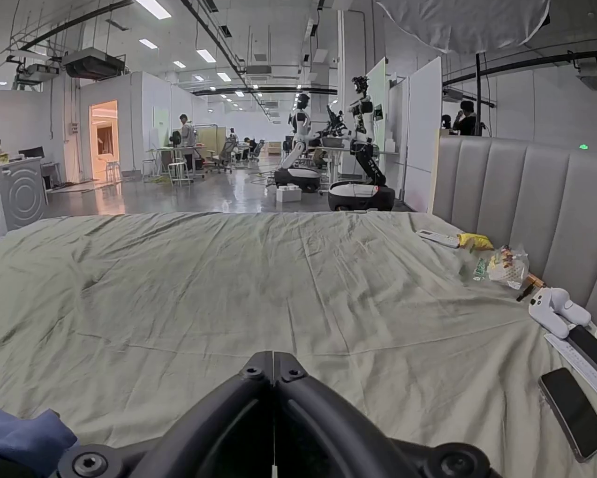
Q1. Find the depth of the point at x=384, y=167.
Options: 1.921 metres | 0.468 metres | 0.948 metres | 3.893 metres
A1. 3.893 metres

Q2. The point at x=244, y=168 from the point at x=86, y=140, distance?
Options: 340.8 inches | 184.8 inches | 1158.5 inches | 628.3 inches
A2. 184.8 inches

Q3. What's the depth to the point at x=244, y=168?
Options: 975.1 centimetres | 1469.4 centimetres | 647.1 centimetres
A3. 647.1 centimetres

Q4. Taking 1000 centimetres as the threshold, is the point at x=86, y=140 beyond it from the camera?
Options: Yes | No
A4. No

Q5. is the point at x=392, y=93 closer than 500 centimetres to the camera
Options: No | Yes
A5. Yes

